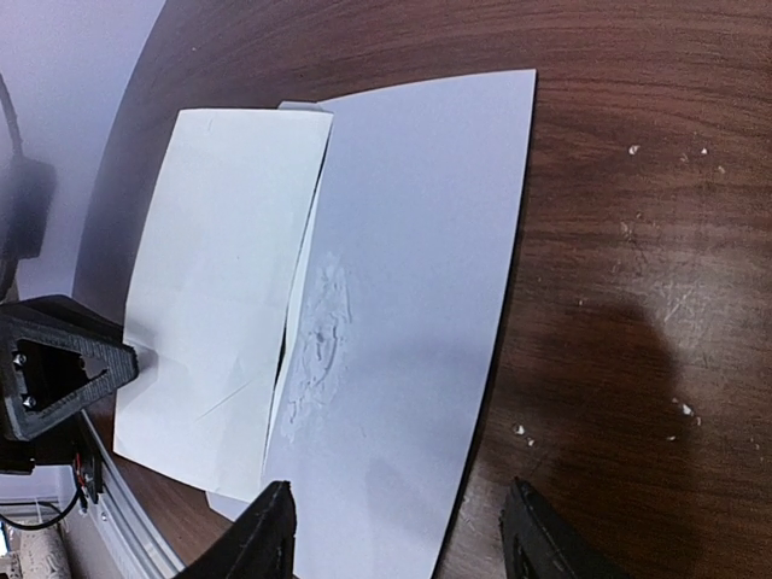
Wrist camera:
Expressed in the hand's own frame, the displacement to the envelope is 0.00 m to the right, 0.04 m up and 0.07 m forward.
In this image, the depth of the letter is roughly 0.18 m.
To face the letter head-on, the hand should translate 0.08 m to the left and 0.01 m up.
